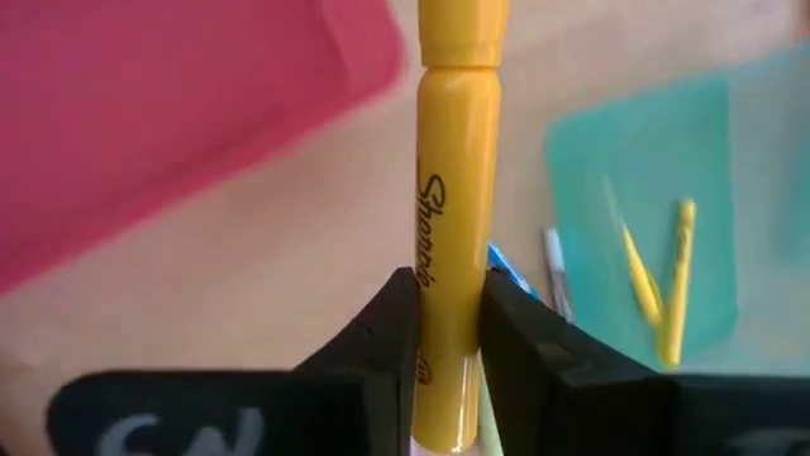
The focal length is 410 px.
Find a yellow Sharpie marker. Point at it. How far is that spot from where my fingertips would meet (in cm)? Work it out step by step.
Where the fingertips would meet: at (443, 295), depth ≈ 10.9 cm
Yellow Sharpie marker: at (462, 24), depth ≈ 7.4 cm
Ahead = object depth - fingertip depth = 7.4 - 10.9 = -3.5 cm
Right of the fingertips ≈ 0.0 cm
Down from the fingertips ≈ -5.5 cm
Straight-line distance = √(ahead² + right² + down²) = √((-3.5)² + 0.0² + (-5.5)²) = 6.5 cm
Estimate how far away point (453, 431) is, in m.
0.098
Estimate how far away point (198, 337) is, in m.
0.218
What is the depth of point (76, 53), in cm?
18.5
